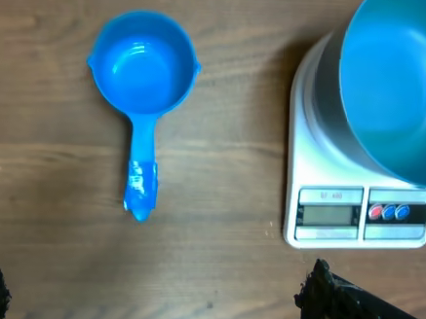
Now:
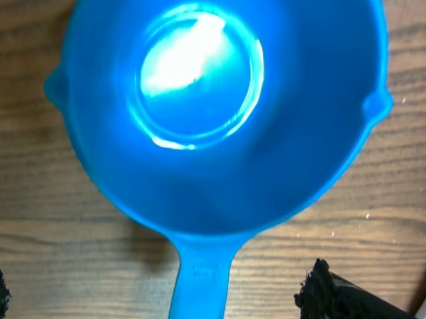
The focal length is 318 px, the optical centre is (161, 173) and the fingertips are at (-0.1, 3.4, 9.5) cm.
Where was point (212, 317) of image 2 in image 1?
[149, 158]
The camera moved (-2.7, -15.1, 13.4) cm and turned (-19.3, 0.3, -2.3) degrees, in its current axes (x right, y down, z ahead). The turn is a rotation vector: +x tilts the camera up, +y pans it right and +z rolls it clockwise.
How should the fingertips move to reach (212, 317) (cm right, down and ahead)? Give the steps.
Same point in image 1: (149, 158)
Lens distortion: small
Corrected for the turn = (149, 158) rotated by (19.3, -0.3, 2.3) degrees = (149, 44)
Shift in y = 44 − 317 = -273 px
Pixels from centre = 44 − 173 = -129 px
Depth = (focal length × move down − pixels from centre × move ahead) ÷ shift = (318 × (-15.1) − (-129) × 13.4) ÷ (-273) = (-4801.8 − (-1728.6)) ÷ (-273) = -3073.2 ÷ (-273) = 11.3 cm
Right of the camera = (x − centre x) × depth ÷ focal length = (212 − 161) × 11.3 ÷ 318 = 1.8 cm
Down from the camera = (y − centre y) × depth ÷ focal length = (317 − 173) × 11.3 ÷ 318 = 5.1 cm
Offset = (right, down, depth) − fingertips = (1.8, 5.1, 11.3) − (-0.1, 3.4, 9.5) = (1.9, 1.7, 1.8) cm
Between the fingers? no
